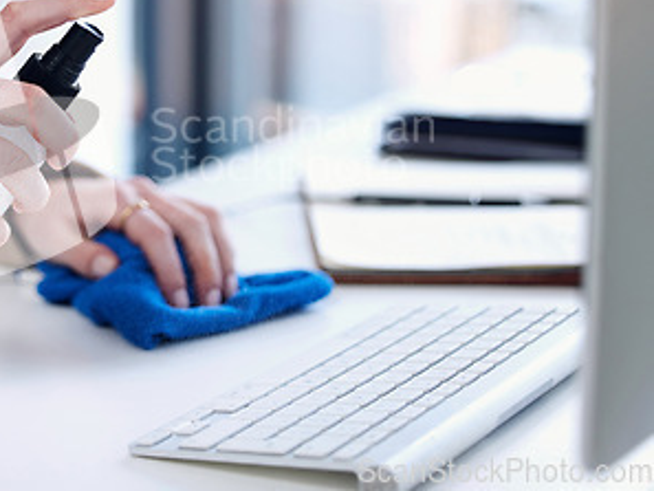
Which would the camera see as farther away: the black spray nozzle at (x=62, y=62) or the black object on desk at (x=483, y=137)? the black object on desk
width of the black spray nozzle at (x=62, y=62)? around 0.023 metres
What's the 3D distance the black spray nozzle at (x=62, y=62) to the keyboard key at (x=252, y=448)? around 0.203 metres
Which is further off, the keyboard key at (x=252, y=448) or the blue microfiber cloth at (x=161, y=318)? the blue microfiber cloth
